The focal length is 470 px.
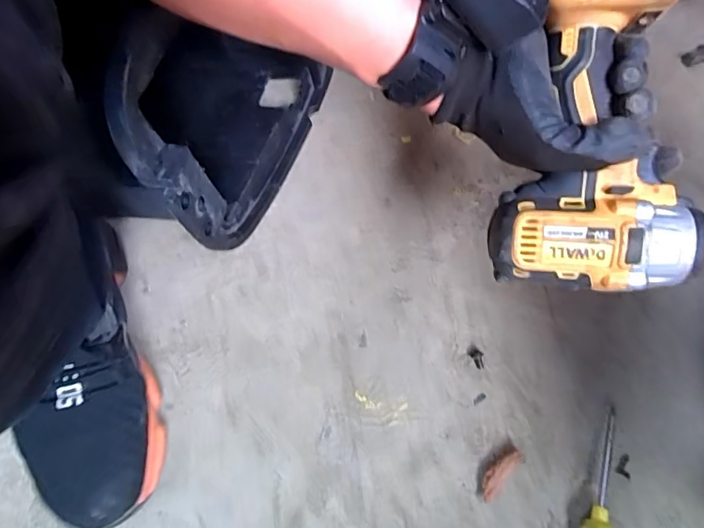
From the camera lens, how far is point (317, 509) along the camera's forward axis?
15.76 inches

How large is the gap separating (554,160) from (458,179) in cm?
24.4

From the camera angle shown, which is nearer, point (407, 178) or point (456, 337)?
point (456, 337)

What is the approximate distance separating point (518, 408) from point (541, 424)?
0.95 inches

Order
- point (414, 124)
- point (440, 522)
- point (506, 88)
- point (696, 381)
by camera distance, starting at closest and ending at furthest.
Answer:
point (506, 88) → point (440, 522) → point (696, 381) → point (414, 124)

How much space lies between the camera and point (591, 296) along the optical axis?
0.473 metres

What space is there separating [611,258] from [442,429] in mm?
221

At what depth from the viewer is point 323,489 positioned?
0.405 meters

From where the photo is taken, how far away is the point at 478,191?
1.681 ft

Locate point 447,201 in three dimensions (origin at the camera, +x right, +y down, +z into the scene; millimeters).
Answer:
(102, -67, 509)

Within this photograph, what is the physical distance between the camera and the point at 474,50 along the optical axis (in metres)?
0.275

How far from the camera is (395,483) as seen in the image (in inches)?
16.13

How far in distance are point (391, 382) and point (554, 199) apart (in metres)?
0.227

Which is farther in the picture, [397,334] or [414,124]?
[414,124]

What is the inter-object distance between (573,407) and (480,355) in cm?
9.6

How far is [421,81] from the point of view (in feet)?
0.870

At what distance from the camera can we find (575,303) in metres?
0.471

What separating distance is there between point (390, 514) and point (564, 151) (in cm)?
31.9

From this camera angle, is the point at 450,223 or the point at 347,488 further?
the point at 450,223

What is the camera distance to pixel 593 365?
450 mm

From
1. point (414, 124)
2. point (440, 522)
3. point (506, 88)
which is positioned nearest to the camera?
point (506, 88)

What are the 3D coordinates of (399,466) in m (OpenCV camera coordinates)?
(0.041, 0.177, 0.414)

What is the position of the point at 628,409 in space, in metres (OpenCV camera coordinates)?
(0.254, 0.133, 0.436)
